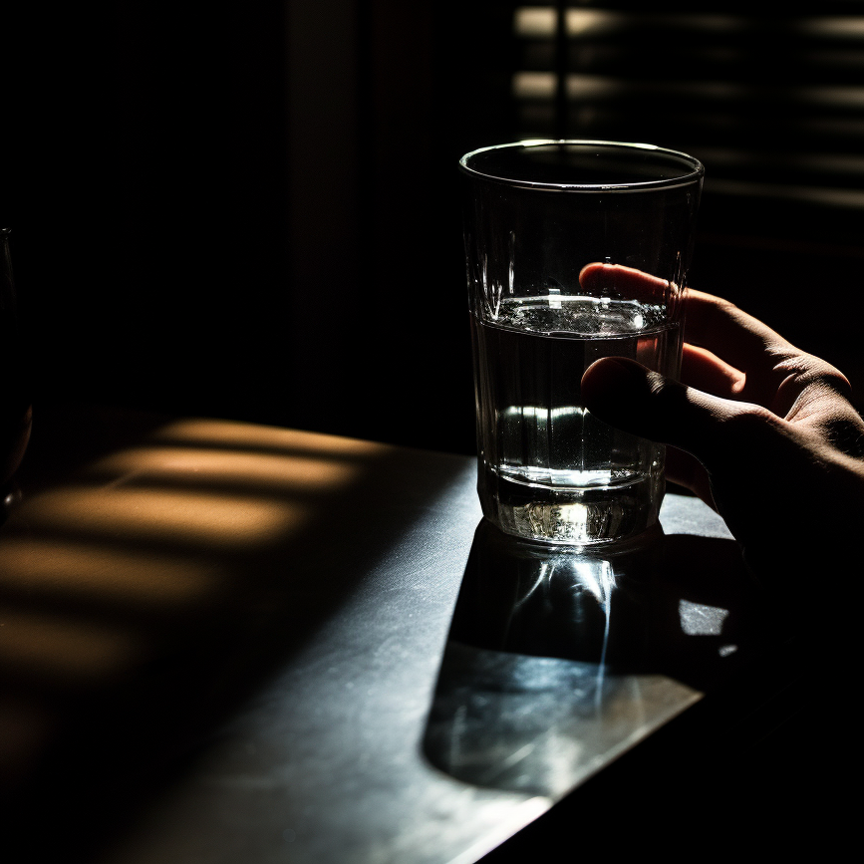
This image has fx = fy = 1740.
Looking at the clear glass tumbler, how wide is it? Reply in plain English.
7.3 cm wide.

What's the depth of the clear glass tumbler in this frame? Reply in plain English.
61.1 cm from the camera.

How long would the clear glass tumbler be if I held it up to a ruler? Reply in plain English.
14.0 cm, roughly.

